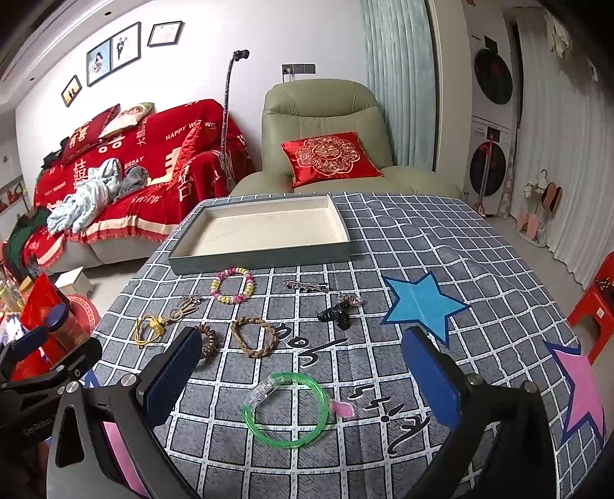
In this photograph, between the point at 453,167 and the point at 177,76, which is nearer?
the point at 453,167

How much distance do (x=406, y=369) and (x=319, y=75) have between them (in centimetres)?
195.9

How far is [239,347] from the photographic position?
0.24m

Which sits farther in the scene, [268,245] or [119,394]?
[268,245]

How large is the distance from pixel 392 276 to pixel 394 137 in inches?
52.04

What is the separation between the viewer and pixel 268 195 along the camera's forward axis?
0.61 m

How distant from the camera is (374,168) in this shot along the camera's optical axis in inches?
40.00

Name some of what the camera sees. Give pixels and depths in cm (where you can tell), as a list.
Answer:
- green bangle (288, 413)
- green armchair (322, 115): 120.0 cm
- metal clip (307, 286): 31.5 cm
- braided band (255, 337)
- coil tie (207, 340)
- empty tray (261, 259): 34.3 cm

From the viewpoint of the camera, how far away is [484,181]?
3.934 ft

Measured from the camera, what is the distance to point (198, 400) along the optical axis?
0.614 feet

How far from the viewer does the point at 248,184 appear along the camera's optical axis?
90.8 cm

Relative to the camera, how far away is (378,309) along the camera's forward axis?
27.4cm

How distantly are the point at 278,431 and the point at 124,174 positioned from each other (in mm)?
1868

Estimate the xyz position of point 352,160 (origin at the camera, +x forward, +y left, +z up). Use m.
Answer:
(1.008, -0.241, 0.471)

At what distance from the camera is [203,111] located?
1292 millimetres

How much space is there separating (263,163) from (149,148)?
0.92 meters

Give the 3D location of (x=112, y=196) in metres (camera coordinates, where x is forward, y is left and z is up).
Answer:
(1.102, 1.190, 0.415)

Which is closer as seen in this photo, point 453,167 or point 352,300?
point 352,300
